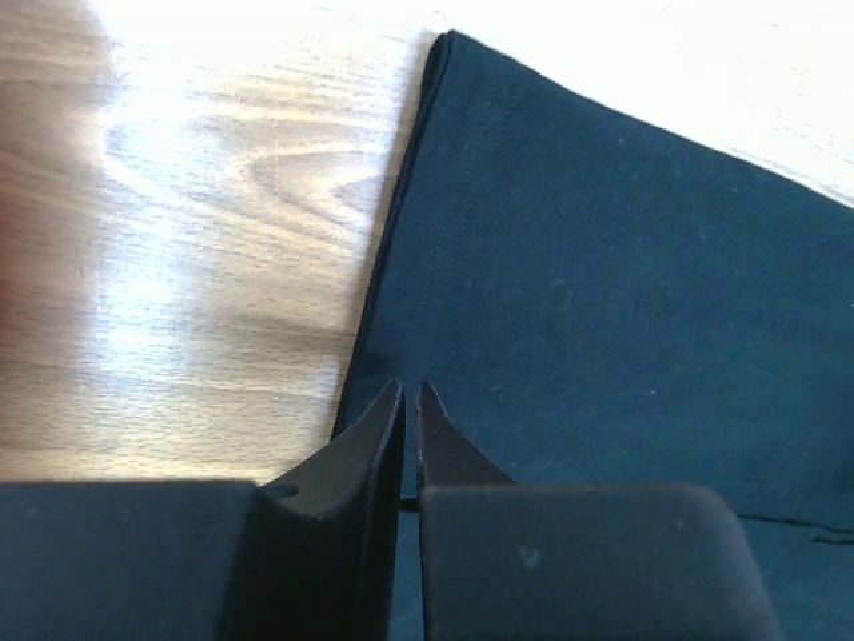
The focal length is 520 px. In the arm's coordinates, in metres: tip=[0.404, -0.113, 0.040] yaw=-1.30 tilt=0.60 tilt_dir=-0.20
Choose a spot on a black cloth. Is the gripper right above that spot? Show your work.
Black cloth: at (621, 301)
Spot straight below the gripper: (391, 365)
Offset right in the image ≈ 0.082 m
Offset up in the image ≈ 0.015 m
Image right, in the arm's axes = (cos(yaw), sin(yaw)) = (cos(-1.30), sin(-1.30)) = (0.267, -0.964)
Image up, in the arm's axes = (-sin(yaw), cos(yaw)) = (0.964, 0.267)
Move = offset right × image right + offset up × image up = 0.082 × (0.267, -0.964) + 0.015 × (0.964, 0.267) = (0.036, -0.075) m
New position = tip + move = (0.404, -0.113) + (0.036, -0.075) = (0.440, -0.188) m
Length of the move = √(0.036² + (-0.075)²) = 0.083 m
Lined up (within 0.02 m)? 0.083 ≥ 0.02, so no
